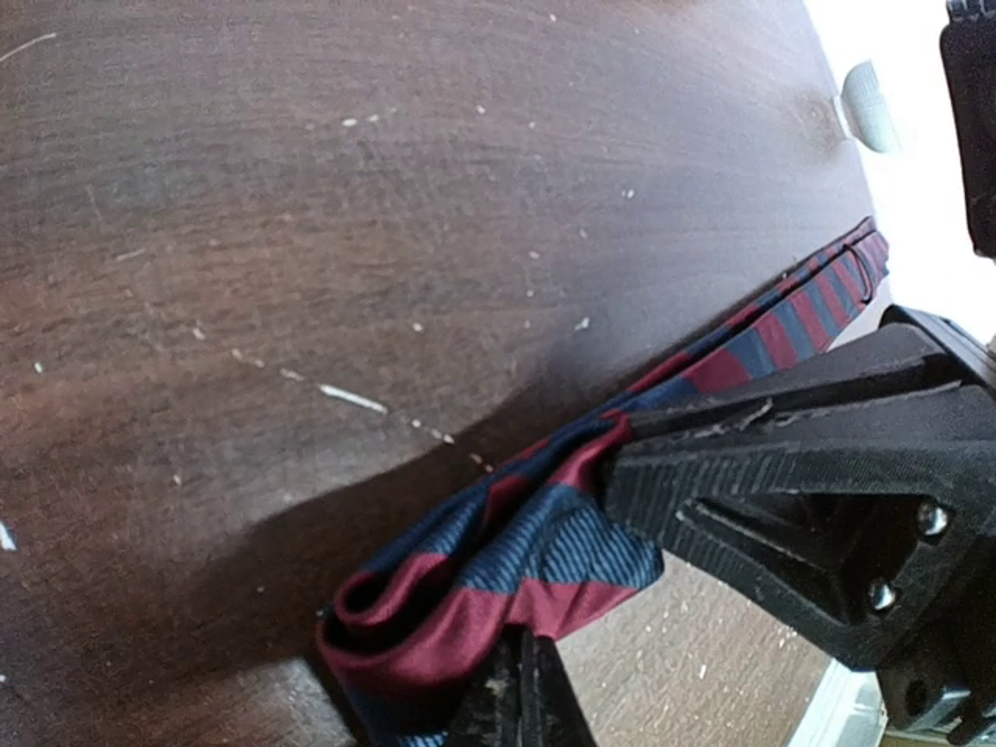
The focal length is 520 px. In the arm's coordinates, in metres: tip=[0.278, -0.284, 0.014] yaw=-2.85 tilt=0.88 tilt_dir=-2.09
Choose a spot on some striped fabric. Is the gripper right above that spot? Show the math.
Striped fabric: pixel (520, 551)
Spot straight below the gripper: (490, 644)
Error right in the picture ~ -0.008 m (measured in the arm's xy plane; from this camera angle, the point appears right of the landing spot)
Error up in the picture ~ 0.023 m
Picture right, in the arm's axes = (cos(yaw), sin(yaw)) = (cos(-2.85), sin(-2.85)) = (-0.958, -0.287)
Picture up, in the arm's axes = (-sin(yaw), cos(yaw)) = (0.287, -0.958)
Move = error right * picture right + error up * picture up = -0.008 * (-0.958, -0.287) + 0.023 * (0.287, -0.958) = (0.014, -0.020) m
Target = tip + move = (0.278, -0.284) + (0.014, -0.020) = (0.292, -0.304) m
Length of the move = sqrt(0.014**2 + (-0.020)**2) = 0.024 m
Lined up (within 0.02 m)? 0.024 >= 0.02, so no
